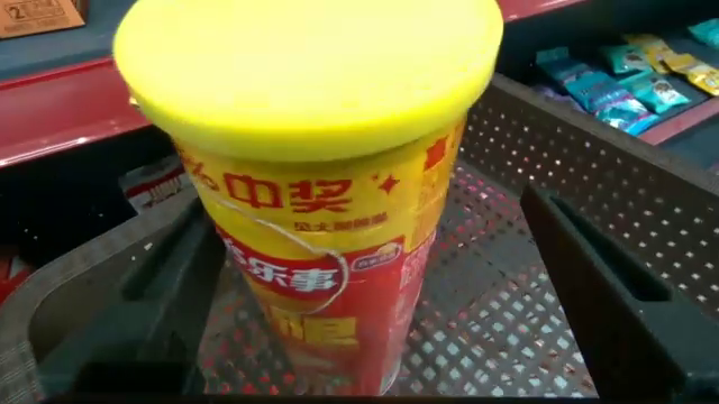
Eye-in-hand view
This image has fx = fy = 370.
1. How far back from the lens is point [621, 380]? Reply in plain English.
Close to 7.7 cm.
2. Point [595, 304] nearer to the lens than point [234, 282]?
Yes.
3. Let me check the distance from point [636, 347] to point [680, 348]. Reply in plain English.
Around 0.8 cm, point to point.
